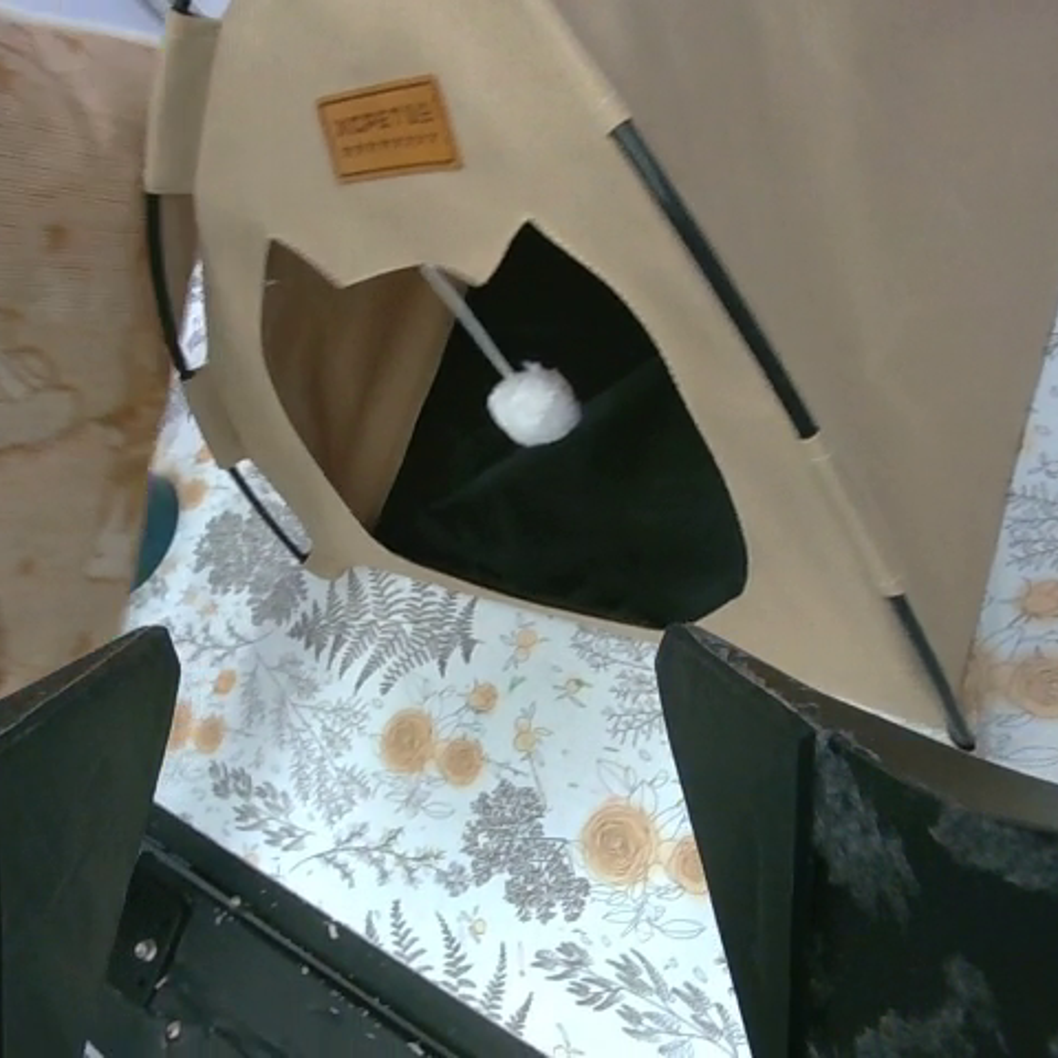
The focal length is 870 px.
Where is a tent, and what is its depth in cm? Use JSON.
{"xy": [776, 225], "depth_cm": 29.2}
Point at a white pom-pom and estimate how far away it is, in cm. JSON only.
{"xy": [532, 406], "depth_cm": 41.6}
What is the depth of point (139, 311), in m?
0.393
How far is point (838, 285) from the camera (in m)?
0.310
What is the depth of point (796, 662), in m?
0.383
